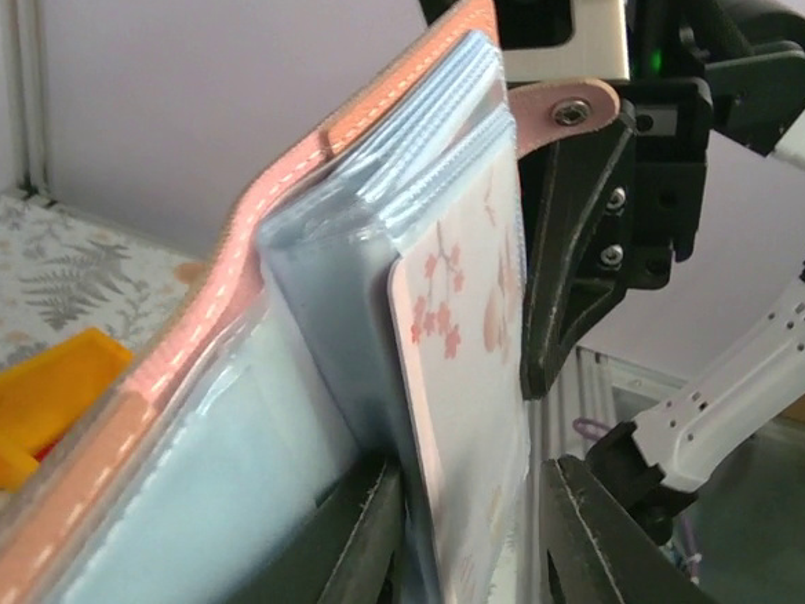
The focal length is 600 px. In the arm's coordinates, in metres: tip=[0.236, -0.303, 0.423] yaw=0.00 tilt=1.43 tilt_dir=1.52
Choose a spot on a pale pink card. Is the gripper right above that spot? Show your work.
Pale pink card: at (461, 357)
Where the gripper would land: (462, 509)
Offset right in the image ≈ -0.007 m
Offset up in the image ≈ 0.012 m
Image right, in the arm's axes = (cos(yaw), sin(yaw)) = (cos(0.00), sin(0.00)) = (1.000, 0.000)
Image up, in the arm's axes = (-sin(yaw), cos(yaw)) = (0.000, 1.000)
Move = offset right * image right + offset up * image up = -0.007 * (1.000, 0.000) + 0.012 * (0.000, 1.000) = (-0.007, 0.012) m
Goal = tip + move = (0.236, -0.303) + (-0.007, 0.012) = (0.229, -0.291) m
Distance to move = sqrt((-0.007)^2 + 0.012^2) = 0.014 m
Lined up (within 0.02 m)? 0.014 < 0.02, so yes
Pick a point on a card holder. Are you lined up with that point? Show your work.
Card holder: at (290, 184)
Where the gripper would land: (462, 509)
Offset right in the image ≈ -0.037 m
Offset up in the image ≈ 0.006 m
Image right, in the arm's axes = (cos(yaw), sin(yaw)) = (cos(0.00), sin(0.00)) = (1.000, 0.000)
Image up, in the arm's axes = (-sin(yaw), cos(yaw)) = (0.000, 1.000)
Move = offset right * image right + offset up * image up = -0.037 * (1.000, 0.000) + 0.006 * (0.000, 1.000) = (-0.037, 0.006) m
Goal = tip + move = (0.236, -0.303) + (-0.037, 0.006) = (0.199, -0.297) m
Distance to move = sqrt((-0.037)^2 + 0.006^2) = 0.037 m
Lined up (within 0.02 m)? 0.037 >= 0.02, so no
